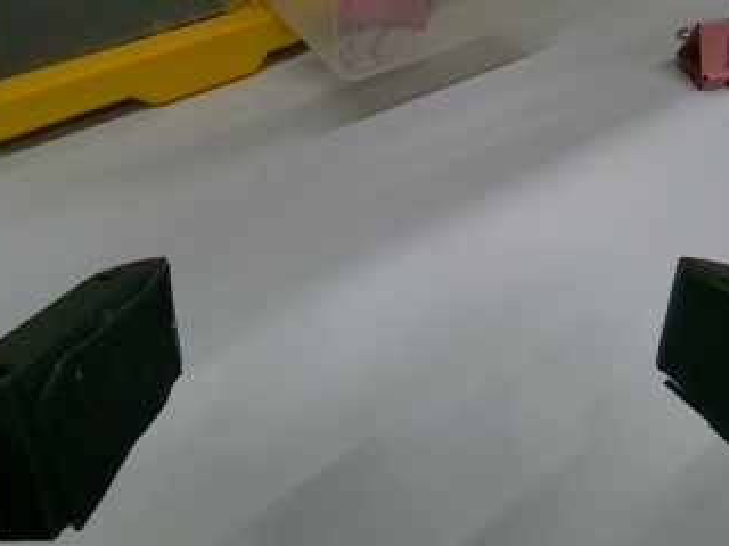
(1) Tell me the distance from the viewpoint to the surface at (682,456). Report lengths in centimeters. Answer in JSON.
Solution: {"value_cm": 11.9}
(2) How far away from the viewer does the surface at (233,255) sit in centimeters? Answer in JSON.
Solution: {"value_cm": 16.9}
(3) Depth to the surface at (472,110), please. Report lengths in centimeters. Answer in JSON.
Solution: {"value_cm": 21.3}
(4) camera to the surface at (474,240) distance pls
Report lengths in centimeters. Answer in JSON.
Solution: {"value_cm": 16.7}
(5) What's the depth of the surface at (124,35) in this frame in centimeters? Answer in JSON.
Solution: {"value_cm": 21.7}
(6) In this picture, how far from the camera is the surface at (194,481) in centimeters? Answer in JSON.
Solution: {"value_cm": 12.4}
